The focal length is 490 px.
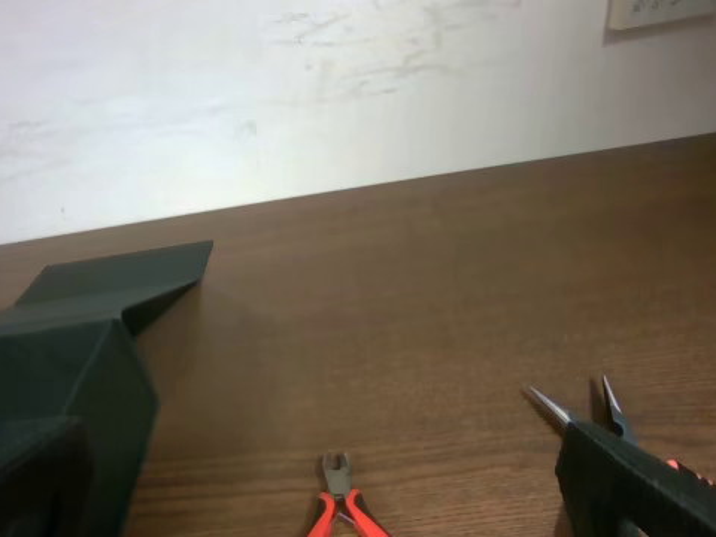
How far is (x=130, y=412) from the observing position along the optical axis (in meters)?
0.299

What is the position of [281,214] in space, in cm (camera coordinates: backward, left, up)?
(-59.0, 9.5, 6.7)

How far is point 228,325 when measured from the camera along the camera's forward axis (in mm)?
411

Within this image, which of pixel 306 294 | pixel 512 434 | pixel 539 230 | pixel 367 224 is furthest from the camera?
pixel 367 224

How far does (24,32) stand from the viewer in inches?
19.51

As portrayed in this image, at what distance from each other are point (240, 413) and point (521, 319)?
220 millimetres

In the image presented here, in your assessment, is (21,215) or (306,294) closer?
(306,294)

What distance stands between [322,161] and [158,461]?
41.1 cm

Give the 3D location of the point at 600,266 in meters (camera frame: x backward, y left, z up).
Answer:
(-0.427, -0.206, 0.002)

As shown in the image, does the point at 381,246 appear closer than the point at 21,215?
Yes

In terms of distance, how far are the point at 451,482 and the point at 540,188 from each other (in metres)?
0.394

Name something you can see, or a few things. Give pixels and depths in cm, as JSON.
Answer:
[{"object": "pale wall", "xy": [300, 105], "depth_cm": 56.9}]

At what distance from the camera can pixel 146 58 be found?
524 millimetres

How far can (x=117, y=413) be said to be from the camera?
28.4 centimetres

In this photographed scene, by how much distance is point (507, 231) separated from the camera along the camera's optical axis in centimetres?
49.3

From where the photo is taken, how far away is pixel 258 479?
0.927 ft

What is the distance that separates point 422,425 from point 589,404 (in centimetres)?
10.3

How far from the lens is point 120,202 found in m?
0.606
